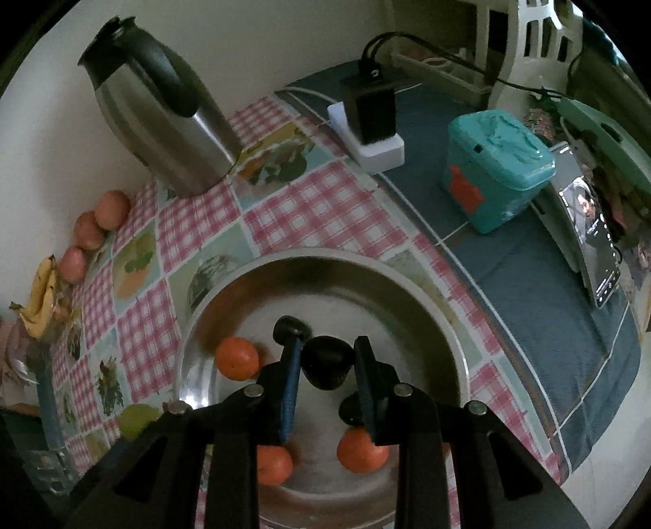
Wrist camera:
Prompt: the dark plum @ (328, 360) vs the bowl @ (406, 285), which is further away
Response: bowl

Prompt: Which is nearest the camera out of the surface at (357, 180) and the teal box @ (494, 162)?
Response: teal box @ (494, 162)

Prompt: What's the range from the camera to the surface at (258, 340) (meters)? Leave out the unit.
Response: 0.205

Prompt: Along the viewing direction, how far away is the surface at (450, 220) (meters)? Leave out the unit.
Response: 0.203

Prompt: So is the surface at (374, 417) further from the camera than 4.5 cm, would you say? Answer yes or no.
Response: Yes.

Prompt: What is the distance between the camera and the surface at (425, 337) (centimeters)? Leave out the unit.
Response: 15.9

